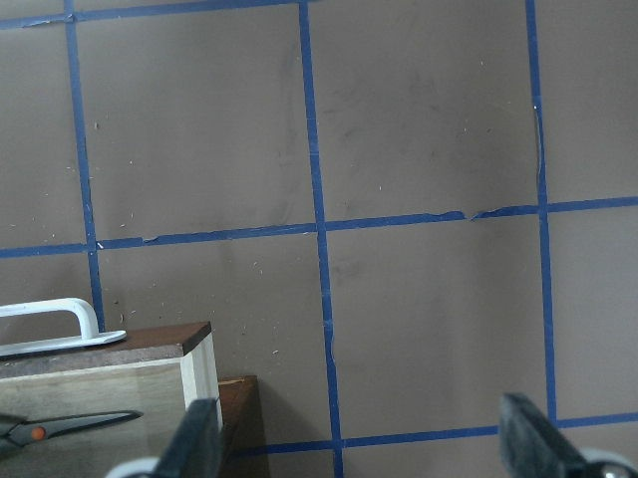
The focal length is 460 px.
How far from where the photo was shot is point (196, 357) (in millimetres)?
353

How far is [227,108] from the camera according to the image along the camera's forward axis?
1.593 feet

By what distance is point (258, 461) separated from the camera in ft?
1.666

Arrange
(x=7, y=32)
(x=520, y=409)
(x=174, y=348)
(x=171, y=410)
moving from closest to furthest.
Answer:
(x=520, y=409) → (x=174, y=348) → (x=171, y=410) → (x=7, y=32)

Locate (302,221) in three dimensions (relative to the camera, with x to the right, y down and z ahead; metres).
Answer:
(-0.019, -0.020, 0.494)

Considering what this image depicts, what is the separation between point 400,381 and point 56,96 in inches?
18.73

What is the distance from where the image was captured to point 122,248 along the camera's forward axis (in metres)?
0.493

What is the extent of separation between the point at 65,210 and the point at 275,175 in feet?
0.741

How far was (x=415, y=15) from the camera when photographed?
48.2 cm

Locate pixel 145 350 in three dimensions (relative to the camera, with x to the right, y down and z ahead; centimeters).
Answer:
(-12.9, 8.1, 34.2)

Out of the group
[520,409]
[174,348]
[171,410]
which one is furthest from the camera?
[171,410]

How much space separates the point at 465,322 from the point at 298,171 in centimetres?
24.2

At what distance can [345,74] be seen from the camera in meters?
0.485

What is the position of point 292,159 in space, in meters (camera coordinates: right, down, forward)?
(-0.029, -0.086, 0.490)

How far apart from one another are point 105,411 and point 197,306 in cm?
15.3

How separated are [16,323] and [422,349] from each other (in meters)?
0.438

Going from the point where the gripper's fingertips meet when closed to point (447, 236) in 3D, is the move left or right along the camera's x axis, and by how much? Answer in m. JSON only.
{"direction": "right", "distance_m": 0.124}

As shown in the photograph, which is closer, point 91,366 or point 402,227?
point 91,366

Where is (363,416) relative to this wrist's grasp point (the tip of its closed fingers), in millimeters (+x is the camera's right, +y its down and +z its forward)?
(35, 135, 346)

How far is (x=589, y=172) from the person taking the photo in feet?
1.621

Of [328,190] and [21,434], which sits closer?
[21,434]

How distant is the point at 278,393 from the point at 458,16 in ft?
1.459

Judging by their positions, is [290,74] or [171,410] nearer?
[171,410]

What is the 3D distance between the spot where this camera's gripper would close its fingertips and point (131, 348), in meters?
0.250

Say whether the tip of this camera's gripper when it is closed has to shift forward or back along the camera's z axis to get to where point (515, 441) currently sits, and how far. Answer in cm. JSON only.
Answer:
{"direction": "back", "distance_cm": 2.7}

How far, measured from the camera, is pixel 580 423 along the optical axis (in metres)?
0.511

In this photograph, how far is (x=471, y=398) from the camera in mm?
507
